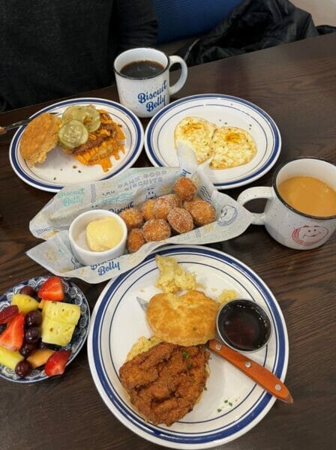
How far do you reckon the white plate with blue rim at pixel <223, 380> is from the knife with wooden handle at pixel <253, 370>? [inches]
1.6 inches
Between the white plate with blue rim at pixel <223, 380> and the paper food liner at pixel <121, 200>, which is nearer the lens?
the white plate with blue rim
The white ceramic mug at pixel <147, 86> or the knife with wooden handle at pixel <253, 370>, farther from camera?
the white ceramic mug
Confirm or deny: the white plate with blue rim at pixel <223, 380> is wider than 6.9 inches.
yes
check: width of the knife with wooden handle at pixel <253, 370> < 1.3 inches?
yes
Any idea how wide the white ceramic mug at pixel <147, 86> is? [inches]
4.8 inches
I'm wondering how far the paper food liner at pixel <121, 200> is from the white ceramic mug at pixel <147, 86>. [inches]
8.6 inches
